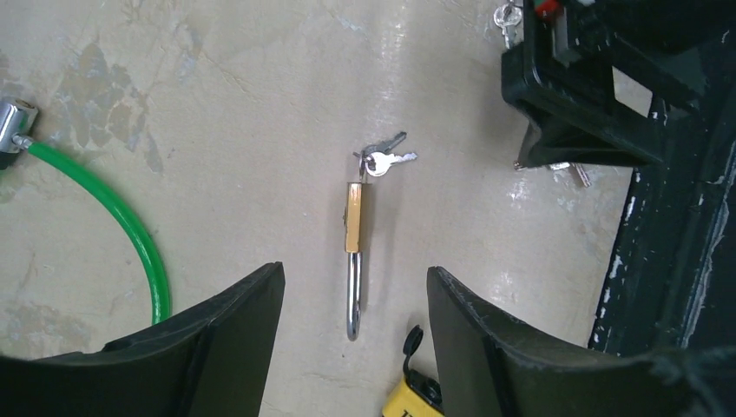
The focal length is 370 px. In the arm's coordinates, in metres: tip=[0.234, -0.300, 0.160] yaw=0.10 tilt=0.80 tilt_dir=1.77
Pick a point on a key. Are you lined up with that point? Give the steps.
Key: at (379, 162)
Going straight down, the gripper lands at: (381, 234)
Gap right in the image ≈ -0.001 m
Gap up in the image ≈ 0.055 m
Image right, in the arm's axes = (cos(yaw), sin(yaw)) = (cos(0.10), sin(0.10)) = (0.995, 0.100)
Image up, in the arm's axes = (-sin(yaw), cos(yaw)) = (-0.100, 0.995)
Move = gap right × image right + gap up × image up = -0.001 × (0.995, 0.100) + 0.055 × (-0.100, 0.995) = (-0.006, 0.055) m
New position = tip + move = (0.234, -0.300) + (-0.006, 0.055) = (0.228, -0.245) m
Distance to move = √((-0.006)² + 0.055²) = 0.055 m
Lined up (within 0.02 m)? 0.055 ≥ 0.02, so no
